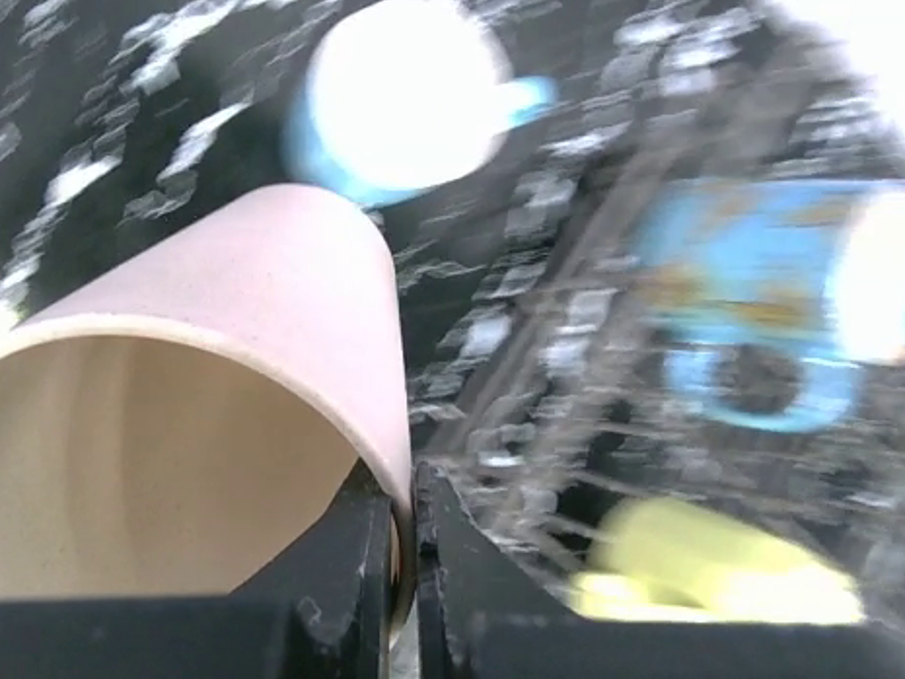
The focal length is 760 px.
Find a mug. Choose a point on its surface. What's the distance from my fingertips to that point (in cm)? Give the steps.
Where the fingertips would meet: pixel (407, 479), depth ≈ 14.9 cm
Mug: pixel (407, 102), depth ≈ 34.7 cm
Forward = object depth − fingertip depth = 34.7 − 14.9 = 19.8 cm
Right of the fingertips ≈ -0.3 cm
Down from the fingertips ≈ -14.7 cm
Total distance = √(forward² + right² + down²) = √(19.8² + (-0.3)² + (-14.7)²) = 24.7 cm
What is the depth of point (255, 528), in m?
0.182
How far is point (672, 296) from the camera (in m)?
0.397
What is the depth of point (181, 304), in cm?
11.5
